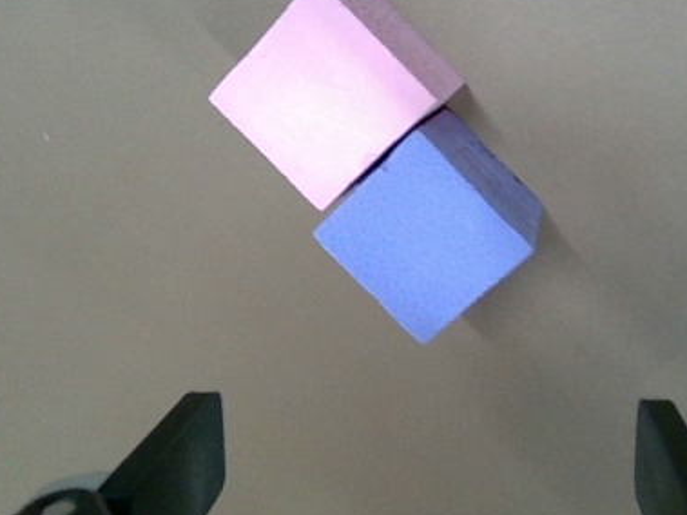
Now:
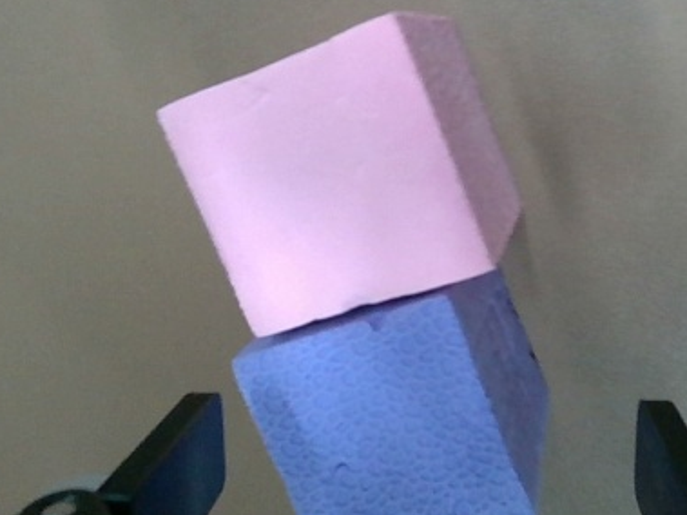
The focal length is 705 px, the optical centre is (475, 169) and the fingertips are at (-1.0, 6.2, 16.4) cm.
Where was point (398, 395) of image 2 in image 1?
[416, 205]
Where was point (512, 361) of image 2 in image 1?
[493, 176]
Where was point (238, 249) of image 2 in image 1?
[288, 160]
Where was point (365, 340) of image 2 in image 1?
[383, 180]
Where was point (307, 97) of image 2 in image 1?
[288, 47]
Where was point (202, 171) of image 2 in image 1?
[246, 121]
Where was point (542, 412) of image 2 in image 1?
[533, 207]
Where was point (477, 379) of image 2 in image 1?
[460, 175]
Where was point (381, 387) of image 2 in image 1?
[404, 204]
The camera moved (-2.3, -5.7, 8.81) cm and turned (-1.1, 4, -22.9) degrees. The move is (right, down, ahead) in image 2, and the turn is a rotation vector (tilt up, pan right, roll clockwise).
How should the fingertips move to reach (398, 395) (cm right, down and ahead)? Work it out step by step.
Match in image 1: (416, 205)
Lens distortion: small
Without the rotation = (416, 205) rotated by (1.1, -4, 22.9) degrees = (361, 156)
Shift in y = 156 − 395 = -239 px
Pixels from centre = 156 − 169 = -13 px
Depth = (focal length × move down − pixels from centre × move ahead) ÷ shift = (705 × (-5.7) − (-13) × 8.81) ÷ (-239) = (-4018.5 − (-114.53)) ÷ (-239) = -3903.97 ÷ (-239) = 16.3 cm
Right of the camera = (x − centre x) × depth ÷ focal length = (398 − 475) × 16.3 ÷ 705 = -1.8 cm
Down from the camera = (y − centre y) × depth ÷ focal length = (395 − 169) × 16.3 ÷ 705 = 5.2 cm
From the fingertips = (right, down, depth) − fingertips = (-1.8, 5.2, 16.3) − (-1.0, 6.2, 16.4) = (-0.8, -1.0, -0.1) cm
Is that point where the fingertips would close? yes
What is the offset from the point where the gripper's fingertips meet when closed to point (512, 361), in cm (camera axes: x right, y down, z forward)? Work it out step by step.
Match in image 1: (493, 176)
Lens distortion: small
Without the rotation = (493, 176) rotated by (1.1, -4, 22.9) degrees = (444, 160)
Shift in y = 160 − 361 = -201 px
Pixels from centre = 160 − 169 = -9 px
Depth = (focal length × move down − pixels from centre × move ahead) ÷ shift = (705 × (-5.7) − (-9) × 8.81) ÷ (-201) = (-4018.5 − (-79.29)) ÷ (-201) = -3939.21 ÷ (-201) = 19.6 cm
Right of the camera = (x − centre x) × depth ÷ focal length = (512 − 475) × 19.6 ÷ 705 = 1.0 cm
Down from the camera = (y − centre y) × depth ÷ focal length = (361 − 169) × 19.6 ÷ 705 = 5.3 cm
From the fingertips = (right, down, depth) − fingertips = (1.0, 5.3, 19.6) − (-1.0, 6.2, 16.4) = (2.0, -0.9, 3.2) cm
Is that point where the fingertips would close? no
